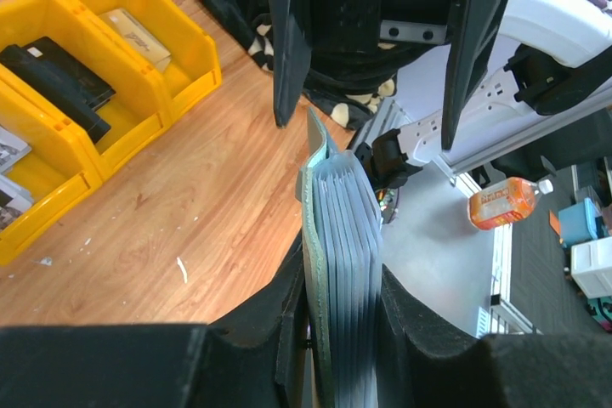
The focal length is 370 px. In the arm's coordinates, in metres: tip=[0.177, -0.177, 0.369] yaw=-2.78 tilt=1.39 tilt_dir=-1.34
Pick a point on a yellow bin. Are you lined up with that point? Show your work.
Yellow bin: at (57, 173)
Where the gripper would land if it went straight down: (143, 337)
Gap right in the image ≈ -0.129 m
Gap up in the image ≈ 0.154 m
Image right, in the arm's axes = (cos(yaw), sin(yaw)) = (cos(-2.78), sin(-2.78)) = (-0.935, -0.354)
Image up, in the arm's axes = (-sin(yaw), cos(yaw)) = (0.354, -0.935)
Move = gap right × image right + gap up × image up = -0.129 × (-0.935, -0.354) + 0.154 × (0.354, -0.935) = (0.175, -0.098) m
Target = tip + move = (0.177, -0.177) + (0.175, -0.098) = (0.352, -0.275) m
Length of the move = √(0.175² + (-0.098)²) = 0.201 m
Lined up (within 0.02 m)? 0.201 ≥ 0.02, so no
